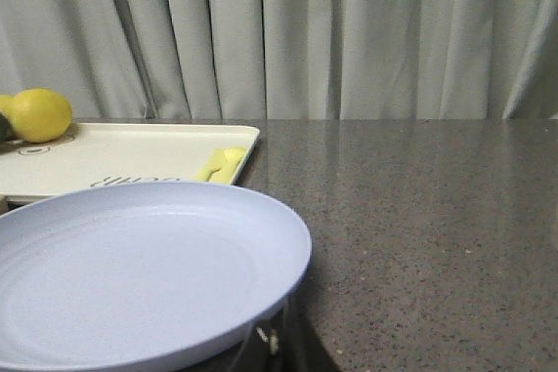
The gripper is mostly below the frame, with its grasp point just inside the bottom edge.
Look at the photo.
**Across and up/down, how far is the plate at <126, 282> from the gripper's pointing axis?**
9.9 centimetres to the left, 7.5 centimetres down

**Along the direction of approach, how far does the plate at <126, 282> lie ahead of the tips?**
18.0 centimetres

